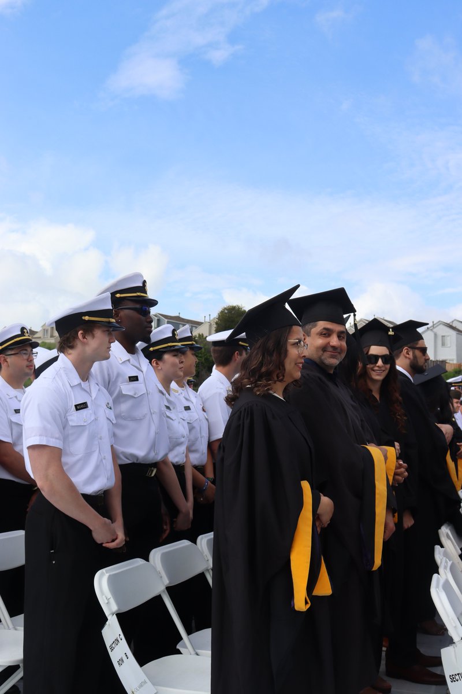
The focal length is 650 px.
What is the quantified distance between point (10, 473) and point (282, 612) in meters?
2.49

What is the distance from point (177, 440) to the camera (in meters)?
4.56

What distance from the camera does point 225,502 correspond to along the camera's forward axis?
275 cm

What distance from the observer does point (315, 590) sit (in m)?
2.77

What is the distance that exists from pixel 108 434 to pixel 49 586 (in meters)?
0.78

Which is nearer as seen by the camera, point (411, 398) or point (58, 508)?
point (58, 508)

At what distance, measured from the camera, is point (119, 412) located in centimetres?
383

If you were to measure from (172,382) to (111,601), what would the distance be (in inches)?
112

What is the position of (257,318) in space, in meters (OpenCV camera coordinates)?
(0.13, -0.13, 3.12)

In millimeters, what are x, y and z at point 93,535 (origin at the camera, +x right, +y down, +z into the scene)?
(-665, 908, 3135)

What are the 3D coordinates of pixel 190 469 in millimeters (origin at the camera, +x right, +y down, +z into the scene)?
(-297, 890, 4730)

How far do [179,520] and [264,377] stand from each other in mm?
1719

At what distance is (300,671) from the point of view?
2.72 meters

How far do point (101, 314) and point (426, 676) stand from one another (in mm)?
3004

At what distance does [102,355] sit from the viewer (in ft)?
11.1

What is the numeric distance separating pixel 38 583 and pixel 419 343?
12.5 ft

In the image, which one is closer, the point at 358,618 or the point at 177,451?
the point at 358,618

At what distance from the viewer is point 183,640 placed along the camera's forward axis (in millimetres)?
3299

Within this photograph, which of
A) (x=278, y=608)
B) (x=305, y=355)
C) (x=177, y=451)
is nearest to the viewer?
(x=278, y=608)

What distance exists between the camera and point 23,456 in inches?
177

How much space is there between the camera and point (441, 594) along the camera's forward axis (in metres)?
2.65

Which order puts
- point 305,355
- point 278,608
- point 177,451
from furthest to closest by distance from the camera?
point 177,451
point 305,355
point 278,608
